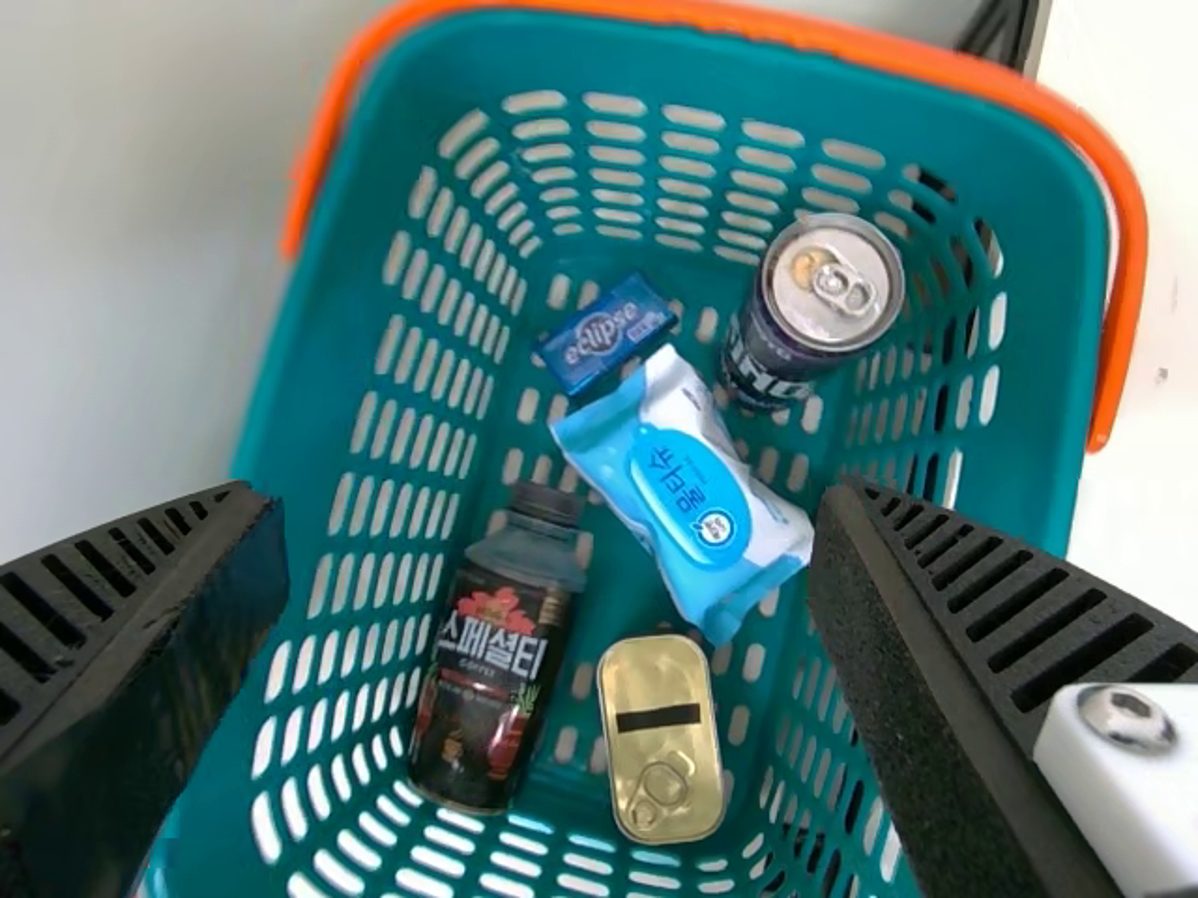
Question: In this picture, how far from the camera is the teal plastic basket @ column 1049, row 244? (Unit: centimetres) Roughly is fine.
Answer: The teal plastic basket @ column 1049, row 244 has a depth from the camera of 25cm.

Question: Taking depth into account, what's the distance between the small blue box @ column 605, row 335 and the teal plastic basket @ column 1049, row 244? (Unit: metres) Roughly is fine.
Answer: The teal plastic basket @ column 1049, row 244 lies at a distance from the small blue box @ column 605, row 335 of about 0.22m.

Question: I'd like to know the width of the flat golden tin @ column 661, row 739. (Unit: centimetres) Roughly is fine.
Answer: A grasp on the flat golden tin @ column 661, row 739 requires a jaw opening of about 5cm.

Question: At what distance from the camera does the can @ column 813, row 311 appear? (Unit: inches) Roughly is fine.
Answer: From where the picture was taken, the can @ column 813, row 311 is about 11in away.

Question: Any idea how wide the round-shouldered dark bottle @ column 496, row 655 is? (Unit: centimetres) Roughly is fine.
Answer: The width of the round-shouldered dark bottle @ column 496, row 655 is 6cm.

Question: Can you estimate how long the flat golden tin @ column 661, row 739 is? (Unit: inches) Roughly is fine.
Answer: At full length, the flat golden tin @ column 661, row 739 measures close to 4in.

